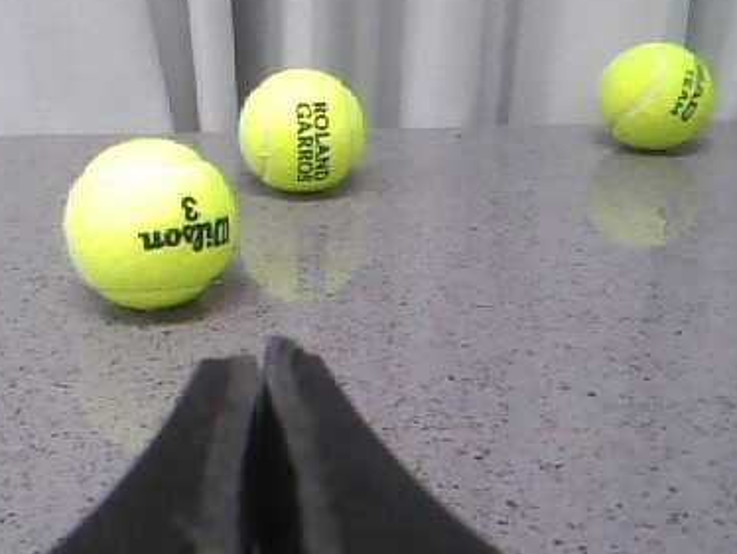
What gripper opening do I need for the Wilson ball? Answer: That'd be about 6.8 cm.
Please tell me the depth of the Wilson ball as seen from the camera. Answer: I'd estimate 35.8 cm.
